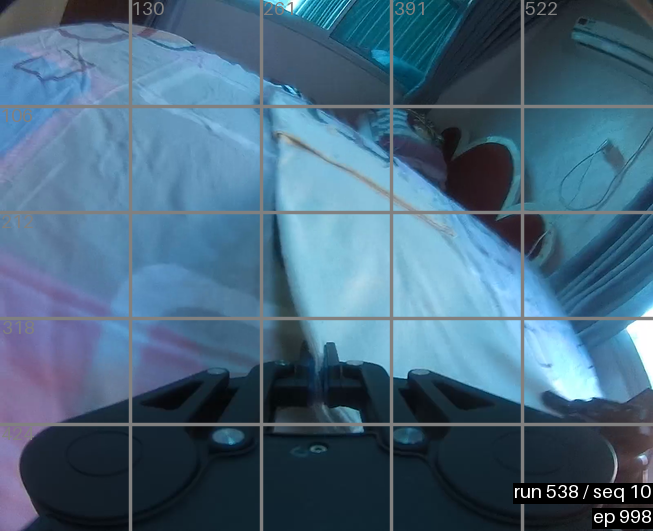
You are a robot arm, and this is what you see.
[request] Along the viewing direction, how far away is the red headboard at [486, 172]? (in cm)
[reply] 155.1 centimeters
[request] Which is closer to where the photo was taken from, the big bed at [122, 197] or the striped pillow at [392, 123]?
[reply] the big bed
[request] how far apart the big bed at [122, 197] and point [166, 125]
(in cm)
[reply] 12.6 centimeters
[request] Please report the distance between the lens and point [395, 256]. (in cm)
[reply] 34.4 centimeters
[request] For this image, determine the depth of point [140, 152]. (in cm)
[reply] 20.2 centimeters
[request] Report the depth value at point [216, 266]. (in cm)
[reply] 18.6 centimeters
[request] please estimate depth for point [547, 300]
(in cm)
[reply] 84.3 centimeters
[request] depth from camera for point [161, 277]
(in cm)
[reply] 15.6 centimeters
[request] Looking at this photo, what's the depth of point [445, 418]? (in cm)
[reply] 6.7 centimeters
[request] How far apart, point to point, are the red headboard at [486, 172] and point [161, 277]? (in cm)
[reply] 189.0 centimeters
